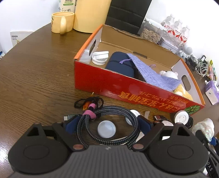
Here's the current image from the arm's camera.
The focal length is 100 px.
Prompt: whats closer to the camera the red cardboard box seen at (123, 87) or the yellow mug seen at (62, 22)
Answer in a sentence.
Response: Comparing the red cardboard box seen at (123, 87) and the yellow mug seen at (62, 22), the smaller distance from the camera belongs to the red cardboard box.

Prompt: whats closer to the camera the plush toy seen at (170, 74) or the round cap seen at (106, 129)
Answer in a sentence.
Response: Comparing the plush toy seen at (170, 74) and the round cap seen at (106, 129), the smaller distance from the camera belongs to the round cap.

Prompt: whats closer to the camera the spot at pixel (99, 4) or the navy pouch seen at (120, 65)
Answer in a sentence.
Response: Comparing the spot at pixel (99, 4) and the navy pouch seen at (120, 65), the smaller distance from the camera belongs to the navy pouch seen at (120, 65).

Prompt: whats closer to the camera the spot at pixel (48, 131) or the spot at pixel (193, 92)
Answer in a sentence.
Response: Comparing the spot at pixel (48, 131) and the spot at pixel (193, 92), the smaller distance from the camera belongs to the spot at pixel (48, 131).

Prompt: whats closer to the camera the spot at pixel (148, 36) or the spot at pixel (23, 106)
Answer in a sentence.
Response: Comparing the spot at pixel (148, 36) and the spot at pixel (23, 106), the smaller distance from the camera belongs to the spot at pixel (23, 106).

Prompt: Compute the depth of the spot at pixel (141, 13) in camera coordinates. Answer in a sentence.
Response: Relative to the camera, the spot at pixel (141, 13) sits at a depth of 373 mm.

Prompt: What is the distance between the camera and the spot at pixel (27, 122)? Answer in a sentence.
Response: Relative to the camera, the spot at pixel (27, 122) sits at a depth of 129 mm.

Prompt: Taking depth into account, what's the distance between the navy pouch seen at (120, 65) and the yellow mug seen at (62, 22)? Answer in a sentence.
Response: Measured in 3D, the distance from the navy pouch seen at (120, 65) to the yellow mug seen at (62, 22) is 257 mm.

